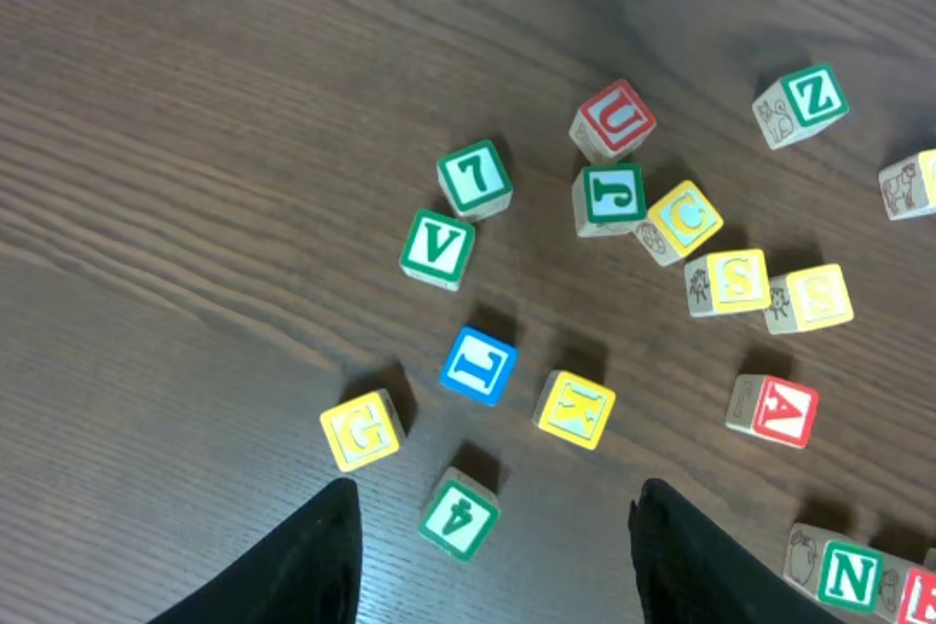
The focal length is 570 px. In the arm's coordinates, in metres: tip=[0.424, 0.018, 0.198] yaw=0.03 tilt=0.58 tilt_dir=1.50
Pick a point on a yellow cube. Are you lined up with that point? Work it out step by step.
Yellow cube: pixel (363, 430)
Spot straight below the gripper: (462, 422)
Error right in the picture ≈ -0.048 m
Error up in the picture ≈ -0.002 m
Picture right, in the arm's axes = (cos(yaw), sin(yaw)) = (cos(0.03), sin(0.03)) = (1.000, 0.030)
Picture up, in the arm's axes = (-sin(yaw), cos(yaw)) = (-0.030, 1.000)
Move = error right × picture right + error up × picture up = -0.048 × (1.000, 0.030) + (-0.002) × (-0.030, 1.000) = (-0.048, -0.003) m
Target = tip + move = (0.424, 0.018) + (-0.048, -0.003) = (0.376, 0.015) m
Distance to move = √((-0.048)² + (-0.003)²) = 0.048 m
Lined up (within 0.02 m)? 0.048 ≥ 0.02, so no
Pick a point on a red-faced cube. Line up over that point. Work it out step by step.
Red-faced cube: pixel (772, 408)
Spot straight below the gripper: (462, 422)
Error right in the picture ≈ 0.151 m
Error up in the picture ≈ 0.010 m
Picture right, in the arm's axes = (cos(yaw), sin(yaw)) = (cos(0.03), sin(0.03)) = (1.000, 0.030)
Picture up, in the arm's axes = (-sin(yaw), cos(yaw)) = (-0.030, 1.000)
Move = error right × picture right + error up × picture up = 0.151 × (1.000, 0.030) + 0.010 × (-0.030, 1.000) = (0.151, 0.015) m
Target = tip + move = (0.424, 0.018) + (0.151, 0.015) = (0.575, 0.033) m
Distance to move = √(0.151² + 0.015²) = 0.152 m
Lined up before moving (within 0.02 m)? 0.152 ≥ 0.02, so no
